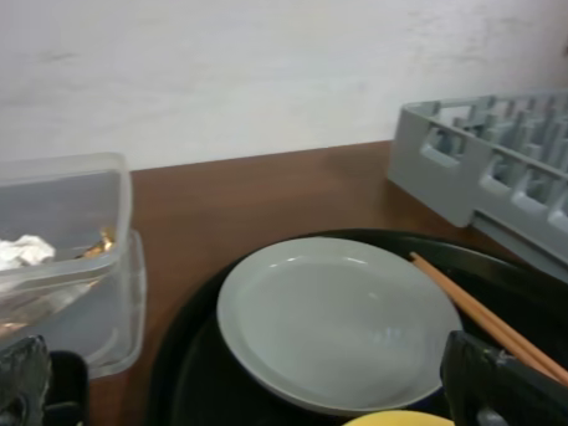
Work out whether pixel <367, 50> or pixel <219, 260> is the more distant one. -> pixel <367, 50>
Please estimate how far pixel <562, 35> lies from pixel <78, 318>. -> about 90.6 cm
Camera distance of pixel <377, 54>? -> about 65.0 cm
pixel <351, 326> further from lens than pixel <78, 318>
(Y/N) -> Y
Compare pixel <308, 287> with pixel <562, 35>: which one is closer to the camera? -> pixel <308, 287>
